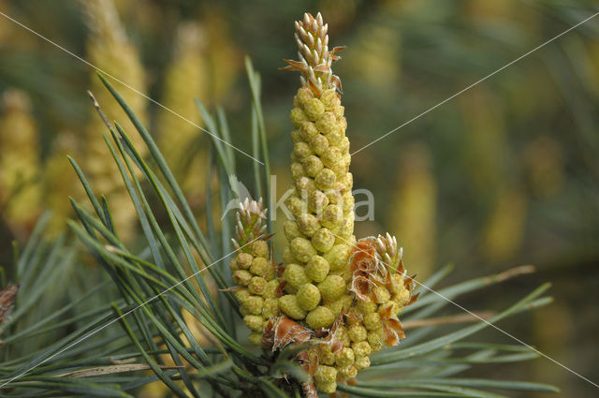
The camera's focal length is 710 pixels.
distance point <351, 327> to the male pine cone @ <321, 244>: 1.5 centimeters
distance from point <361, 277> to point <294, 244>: 1.3 centimeters
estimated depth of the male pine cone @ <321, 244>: 12.2 centimeters
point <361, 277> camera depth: 12.0 centimeters
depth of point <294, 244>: 12.3 centimeters
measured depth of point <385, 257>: 12.0 centimeters
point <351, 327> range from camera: 12.3 centimeters
